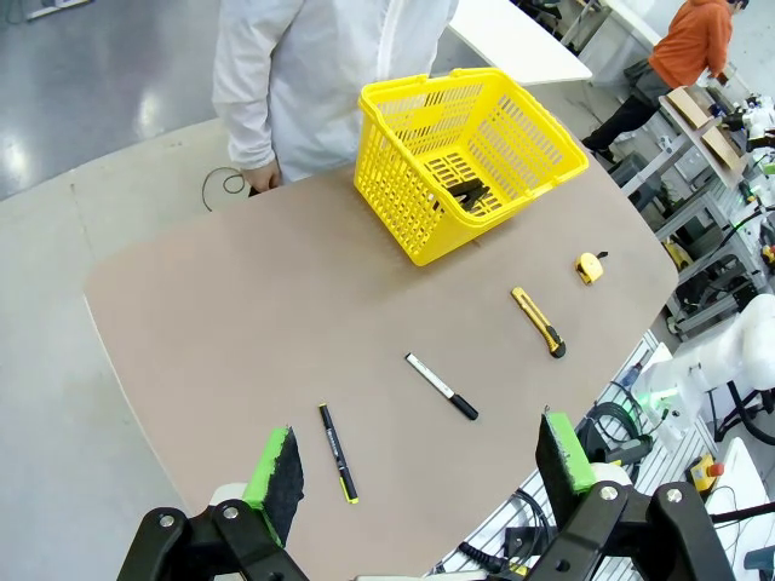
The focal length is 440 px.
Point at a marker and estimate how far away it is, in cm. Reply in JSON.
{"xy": [458, 402], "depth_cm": 61.0}
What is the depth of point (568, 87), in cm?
314.1
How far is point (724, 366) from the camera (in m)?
0.759
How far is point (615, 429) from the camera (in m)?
0.877
